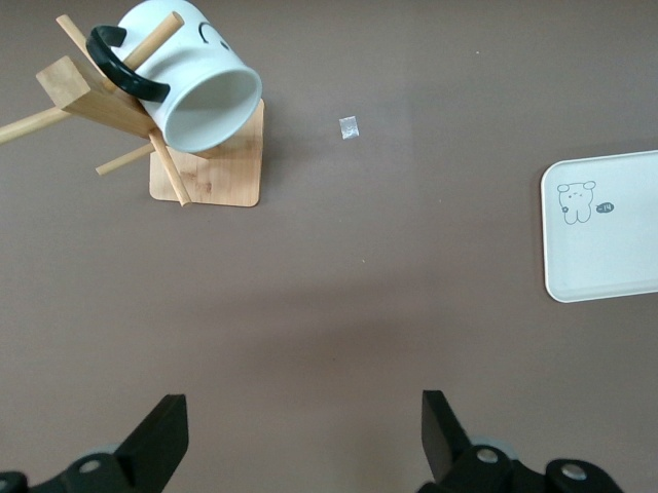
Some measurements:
The planar move that aligns the end effector with the cup at (x=195, y=87) is 9.0 cm left and 17.0 cm up.
With the gripper as reference, the black loop handle at (x=104, y=36) sits to the left.
Along the camera's viewing axis, the black loop handle at (x=104, y=36) is 26.3 cm out.
The estimated depth of the cup at (x=195, y=87) from the camera is 29.1 cm.
The gripper, to aim squarely at the black loop handle at (x=104, y=36), must move in the image up.
